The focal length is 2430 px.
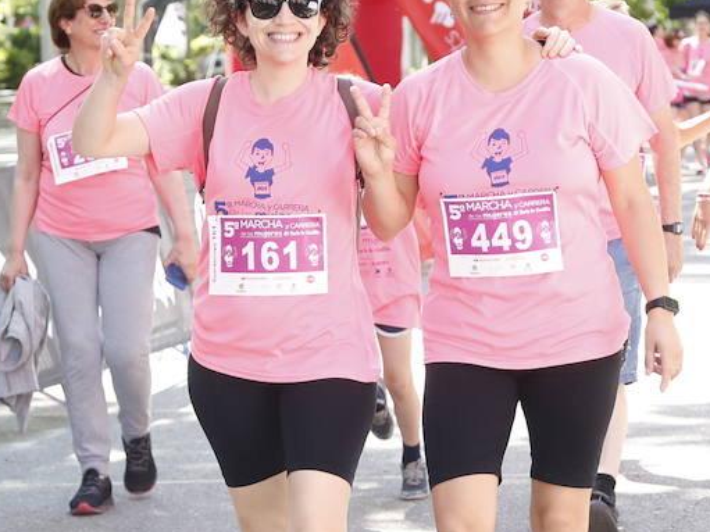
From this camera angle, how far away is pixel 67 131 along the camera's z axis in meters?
8.67

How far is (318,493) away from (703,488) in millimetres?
3940

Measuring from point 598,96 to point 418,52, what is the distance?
5115 centimetres

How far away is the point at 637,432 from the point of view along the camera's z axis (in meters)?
10.3

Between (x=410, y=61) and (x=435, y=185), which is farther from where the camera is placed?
(x=410, y=61)

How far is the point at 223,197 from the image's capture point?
209 inches

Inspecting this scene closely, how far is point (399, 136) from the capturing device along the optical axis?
17.7ft

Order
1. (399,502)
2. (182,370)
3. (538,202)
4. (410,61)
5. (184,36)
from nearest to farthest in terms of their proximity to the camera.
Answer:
(538,202)
(399,502)
(182,370)
(184,36)
(410,61)

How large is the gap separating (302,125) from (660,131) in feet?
7.61

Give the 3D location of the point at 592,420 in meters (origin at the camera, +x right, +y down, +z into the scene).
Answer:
(0.52, 0.34, 5.34)

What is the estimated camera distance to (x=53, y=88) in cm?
861

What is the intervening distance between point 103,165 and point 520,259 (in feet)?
12.2

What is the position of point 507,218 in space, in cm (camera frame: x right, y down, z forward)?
(33, -10, 523)

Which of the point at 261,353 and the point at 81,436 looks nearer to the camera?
the point at 261,353

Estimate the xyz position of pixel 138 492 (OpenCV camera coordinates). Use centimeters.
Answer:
(-83, 87, 928)

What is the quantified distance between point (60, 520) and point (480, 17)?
13.5 feet

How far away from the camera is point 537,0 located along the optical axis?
781 cm

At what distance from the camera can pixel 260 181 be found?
17.3ft

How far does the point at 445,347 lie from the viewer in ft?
17.5

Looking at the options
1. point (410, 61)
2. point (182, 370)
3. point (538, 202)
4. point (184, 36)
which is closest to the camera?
point (538, 202)

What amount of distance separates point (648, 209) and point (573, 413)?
1.55 ft

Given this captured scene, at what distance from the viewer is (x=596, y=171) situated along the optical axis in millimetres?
5323

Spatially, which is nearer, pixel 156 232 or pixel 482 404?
pixel 482 404
